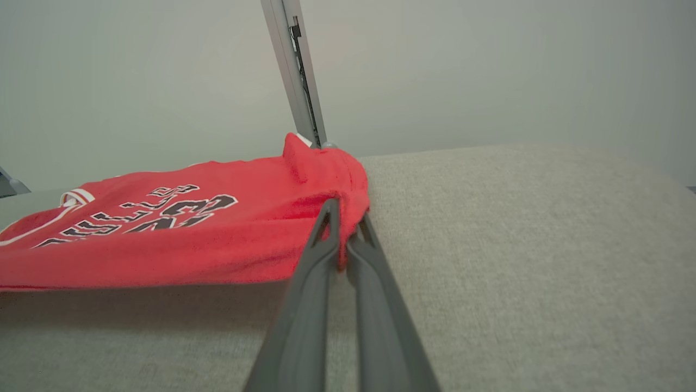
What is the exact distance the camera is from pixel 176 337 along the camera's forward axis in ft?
0.554

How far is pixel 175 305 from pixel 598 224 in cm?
32.8

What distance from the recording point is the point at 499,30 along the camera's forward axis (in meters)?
0.465

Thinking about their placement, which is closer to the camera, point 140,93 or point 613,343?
point 613,343

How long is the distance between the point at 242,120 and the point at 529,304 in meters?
0.615

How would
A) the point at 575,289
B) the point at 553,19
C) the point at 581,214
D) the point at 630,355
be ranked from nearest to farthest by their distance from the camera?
the point at 630,355, the point at 575,289, the point at 581,214, the point at 553,19

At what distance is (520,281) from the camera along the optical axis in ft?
0.564

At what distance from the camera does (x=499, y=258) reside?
188mm

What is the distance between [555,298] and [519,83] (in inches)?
19.64

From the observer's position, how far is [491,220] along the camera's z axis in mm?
217

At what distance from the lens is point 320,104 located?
582 mm

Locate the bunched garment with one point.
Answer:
(163,245)

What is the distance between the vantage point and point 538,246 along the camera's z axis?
0.192 meters

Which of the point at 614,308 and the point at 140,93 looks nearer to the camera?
the point at 614,308

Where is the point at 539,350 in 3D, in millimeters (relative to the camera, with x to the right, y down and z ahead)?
(105, 86, 139)

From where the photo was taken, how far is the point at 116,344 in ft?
0.556

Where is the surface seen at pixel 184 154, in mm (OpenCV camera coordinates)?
(-416, -98, 675)
